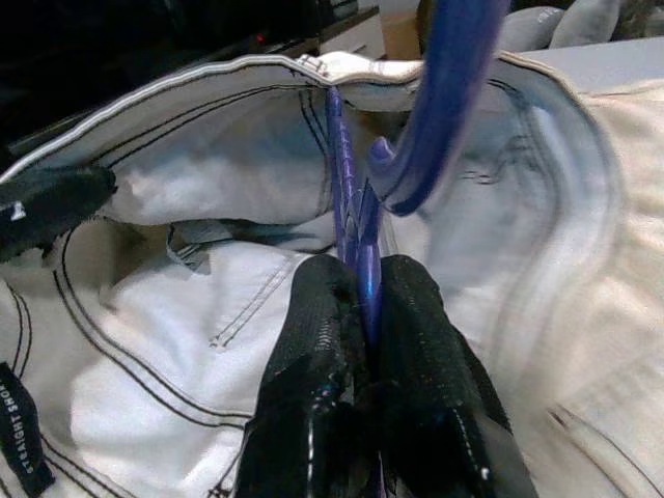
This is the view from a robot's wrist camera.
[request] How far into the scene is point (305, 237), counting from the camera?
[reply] 25.0 cm.
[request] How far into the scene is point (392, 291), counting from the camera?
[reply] 7.8 cm.
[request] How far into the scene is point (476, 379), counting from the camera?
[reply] 6.4 cm.
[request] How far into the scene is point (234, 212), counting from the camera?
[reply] 23.2 cm.
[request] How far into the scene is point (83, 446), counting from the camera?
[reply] 18.5 cm.
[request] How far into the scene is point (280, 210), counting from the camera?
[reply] 24.3 cm.
